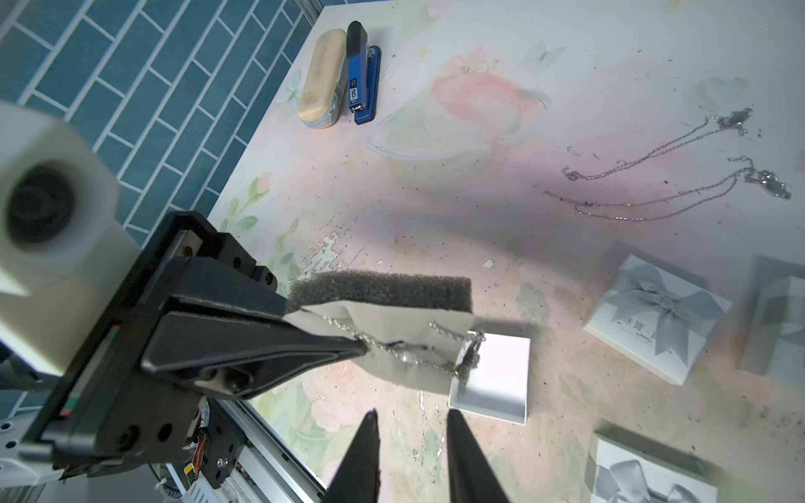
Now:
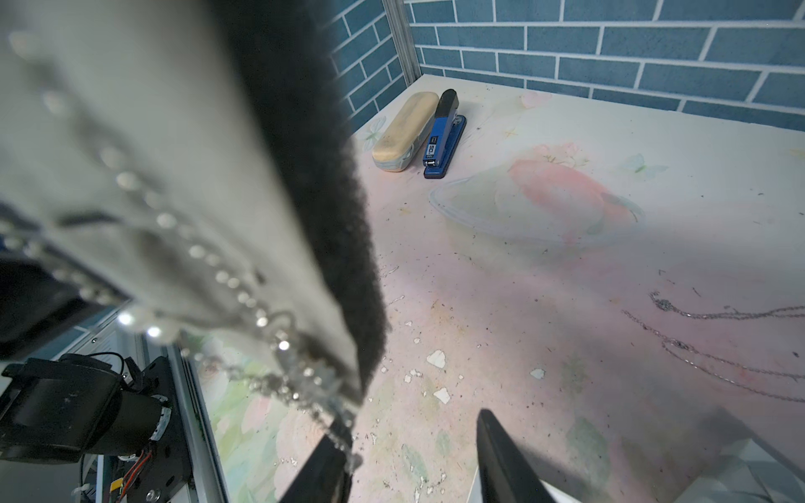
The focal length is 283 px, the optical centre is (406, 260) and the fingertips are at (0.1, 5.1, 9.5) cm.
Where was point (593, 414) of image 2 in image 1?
[532, 278]
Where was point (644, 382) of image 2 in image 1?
[565, 241]
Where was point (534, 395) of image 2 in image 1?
[489, 280]
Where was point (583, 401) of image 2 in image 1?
[524, 271]
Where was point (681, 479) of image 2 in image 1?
[595, 299]
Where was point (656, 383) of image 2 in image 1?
[573, 238]
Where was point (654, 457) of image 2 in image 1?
[577, 291]
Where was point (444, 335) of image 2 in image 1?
[411, 261]
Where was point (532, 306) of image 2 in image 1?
[475, 212]
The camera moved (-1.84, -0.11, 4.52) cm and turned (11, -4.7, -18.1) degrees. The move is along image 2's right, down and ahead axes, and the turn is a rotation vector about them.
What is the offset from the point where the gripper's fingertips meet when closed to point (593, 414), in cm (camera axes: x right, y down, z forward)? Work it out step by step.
Same point in image 1: (532, 278)
Lens distortion: small
Corrected for the turn = (532, 278) rotated by (-11, 4.7, 18.1) degrees = (545, 381)
Shift in x = 545 - 593 = -48 px
Pixels from centre = 545 - 406 = 139 px
Depth = (focal length × move right - pixels from centre × move ahead) / shift = (283 × (-1.84) - 139 × 4.52) / (-48) = (-520.72 - 628.28) / (-48) = -1149 / (-48) = 23.9 cm
Right of the camera ≈ 15.8 cm
Down from the camera ≈ 12.1 cm
From the fingertips = (right, down, depth) - fingertips = (15.8, 12.1, 23.9) - (0.1, 5.1, 9.5) = (15.7, 7.0, 14.4) cm
Between the fingers? no
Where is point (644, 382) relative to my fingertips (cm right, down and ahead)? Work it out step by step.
Same point in image 1: (565, 241)
Lens distortion: small
Corrected for the turn = (565, 241) rotated by (-11, 4.7, 18.1) degrees = (590, 353)
Shift in x = 590 - 644 = -54 px
Pixels from centre = 590 - 406 = 184 px
Depth = (focal length × move right - pixels from centre × move ahead) / shift = (283 × (-1.84) - 184 × 4.52) / (-54) = (-520.72 - 831.68) / (-54) = -1352.4 / (-54) = 25.0 cm
Right of the camera ≈ 21.1 cm
Down from the camera ≈ 10.0 cm
From the fingertips = (right, down, depth) - fingertips = (21.1, 10.0, 25.0) - (0.1, 5.1, 9.5) = (21.0, 4.9, 15.5) cm
Between the fingers? no
